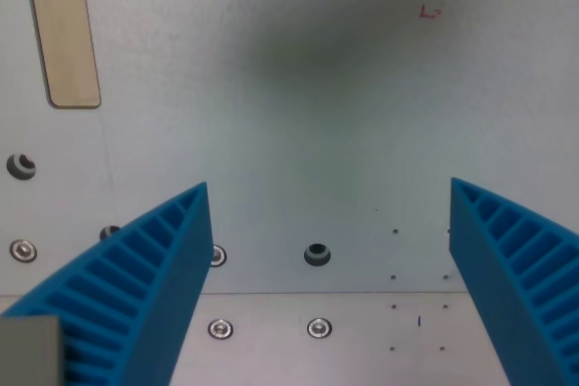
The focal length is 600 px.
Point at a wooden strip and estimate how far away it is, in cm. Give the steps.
Pixel: (62, 5)
Edges: (33, 10), (87, 2)
Apparent size = sqrt((87 - 33)**2 + (10 - 2)**2) = 55 px
Real size ~ 2.4 cm
Depth = focal length * real size / apparent size = 600 * 2.4 / 55 = 26.2 cm
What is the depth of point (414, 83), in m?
0.285
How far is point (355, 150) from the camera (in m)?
0.299
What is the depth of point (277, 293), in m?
0.334
